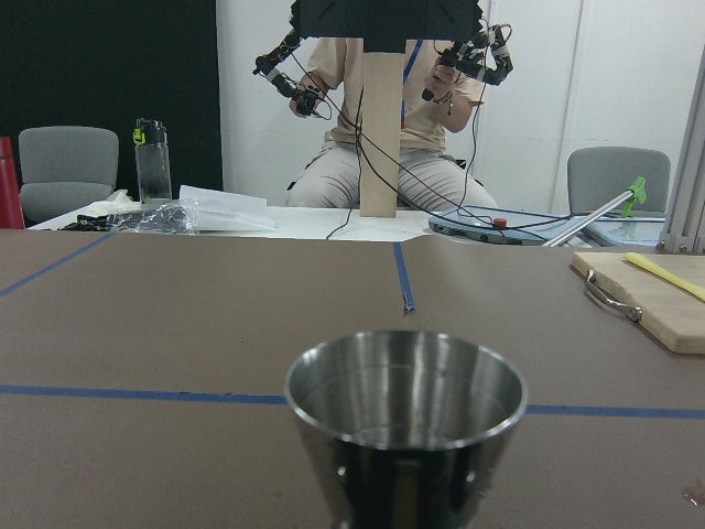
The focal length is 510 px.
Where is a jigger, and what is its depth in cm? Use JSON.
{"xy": [392, 456], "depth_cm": 17.4}
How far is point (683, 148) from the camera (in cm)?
66.3
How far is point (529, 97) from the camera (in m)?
2.50
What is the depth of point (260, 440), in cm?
30.4
